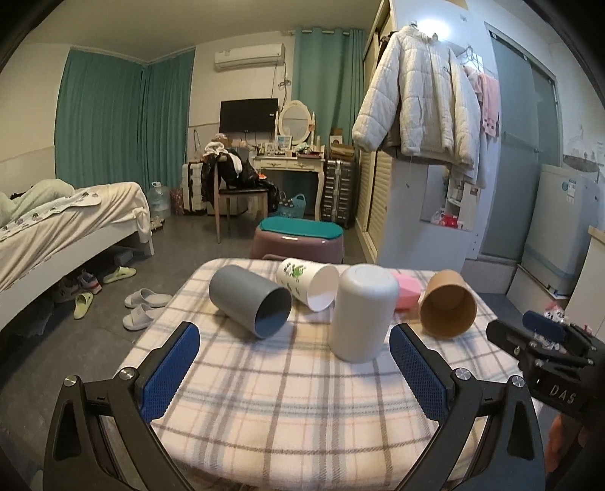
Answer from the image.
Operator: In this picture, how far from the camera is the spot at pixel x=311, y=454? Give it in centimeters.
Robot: 14.6 cm
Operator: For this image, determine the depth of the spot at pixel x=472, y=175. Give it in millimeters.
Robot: 912 mm
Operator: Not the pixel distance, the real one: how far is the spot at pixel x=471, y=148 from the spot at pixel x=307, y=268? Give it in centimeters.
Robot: 98.1 cm
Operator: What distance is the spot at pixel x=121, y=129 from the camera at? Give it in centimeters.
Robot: 224.3 cm
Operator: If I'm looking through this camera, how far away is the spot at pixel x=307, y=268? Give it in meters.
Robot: 0.331 m
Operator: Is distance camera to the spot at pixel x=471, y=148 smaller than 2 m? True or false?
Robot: True
